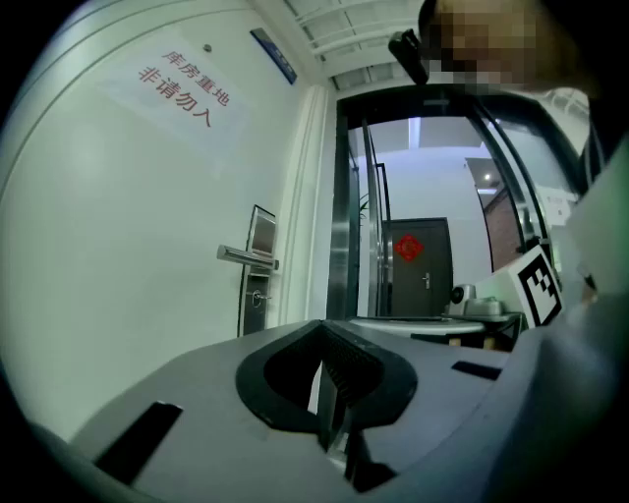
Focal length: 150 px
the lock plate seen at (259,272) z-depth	30.6 cm
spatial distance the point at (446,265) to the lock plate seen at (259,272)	353.1 cm
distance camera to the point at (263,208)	33.4 cm
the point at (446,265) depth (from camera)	244.9 cm
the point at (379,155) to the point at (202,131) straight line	370.1 cm
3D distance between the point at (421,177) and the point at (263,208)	356.7 cm
